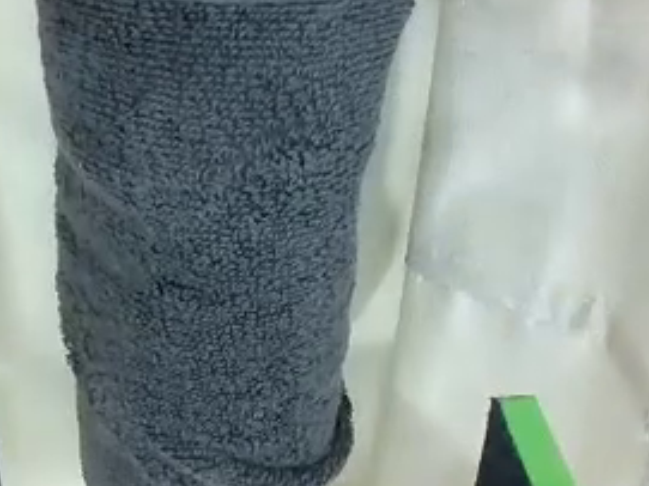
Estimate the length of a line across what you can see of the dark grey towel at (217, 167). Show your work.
True size ≈ 6.7 cm
Endpoints: (57, 173), (365, 162)
Size in the image = sqrt((365 - 57)^2 + (173 - 162)^2) = 308 px
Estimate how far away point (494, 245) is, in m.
0.252
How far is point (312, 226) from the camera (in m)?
0.184
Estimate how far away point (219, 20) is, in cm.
15.6
